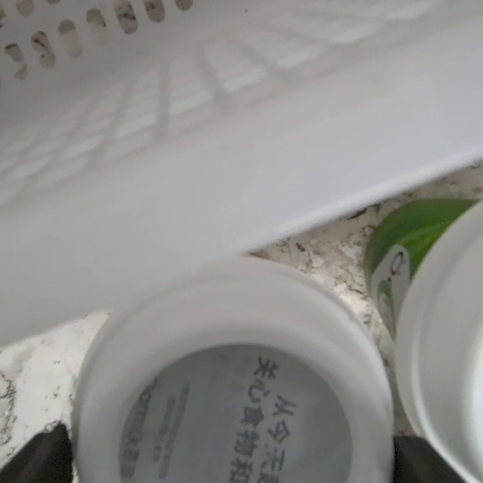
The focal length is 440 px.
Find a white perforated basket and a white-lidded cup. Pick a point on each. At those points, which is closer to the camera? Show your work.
White perforated basket: pixel (256, 9), depth ≈ 14.1 cm
White-lidded cup: pixel (287, 470), depth ≈ 8.7 cm
Depths: 8.7 < 14.1
Answer: white-lidded cup
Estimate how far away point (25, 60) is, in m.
0.14
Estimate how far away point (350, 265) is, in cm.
16.2
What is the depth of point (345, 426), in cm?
8.6
